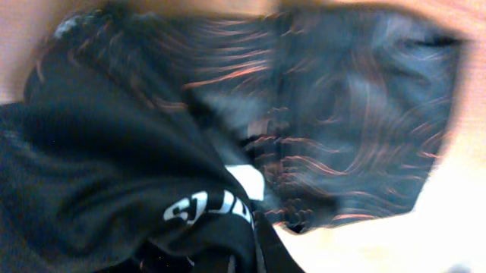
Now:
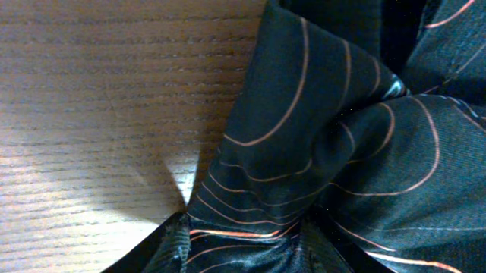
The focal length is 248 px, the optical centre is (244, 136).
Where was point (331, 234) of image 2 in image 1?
on the gripper
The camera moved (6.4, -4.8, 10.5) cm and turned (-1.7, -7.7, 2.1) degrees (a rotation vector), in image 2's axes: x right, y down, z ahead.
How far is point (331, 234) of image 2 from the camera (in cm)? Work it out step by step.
Same point in image 1: it moves with the camera, so can't triangulate
Depth by eye ≈ 7.5 cm
